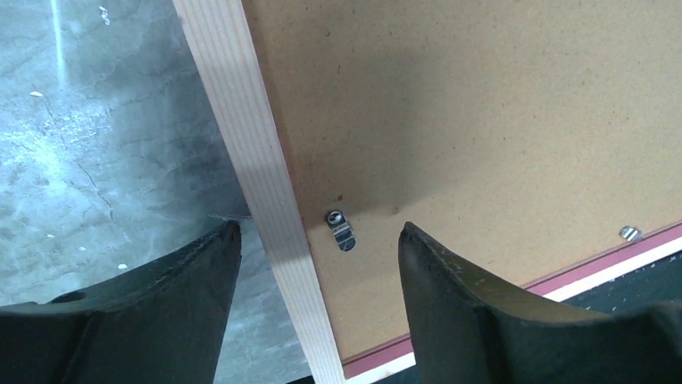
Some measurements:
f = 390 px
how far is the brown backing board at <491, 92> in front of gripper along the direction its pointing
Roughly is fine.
I'd say 4 cm.

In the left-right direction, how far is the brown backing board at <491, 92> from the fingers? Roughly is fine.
I'd say 7 cm to the right.

